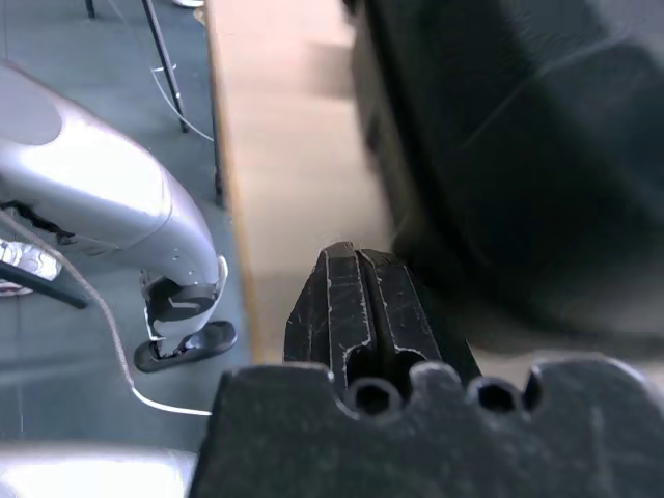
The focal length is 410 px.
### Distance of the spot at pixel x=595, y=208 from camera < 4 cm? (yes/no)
No

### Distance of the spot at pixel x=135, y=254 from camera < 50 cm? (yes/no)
Yes

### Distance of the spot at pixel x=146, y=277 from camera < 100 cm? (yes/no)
Yes

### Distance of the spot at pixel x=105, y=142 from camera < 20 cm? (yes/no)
No

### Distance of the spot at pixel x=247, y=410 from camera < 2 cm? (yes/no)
No

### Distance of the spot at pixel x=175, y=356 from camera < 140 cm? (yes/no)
Yes

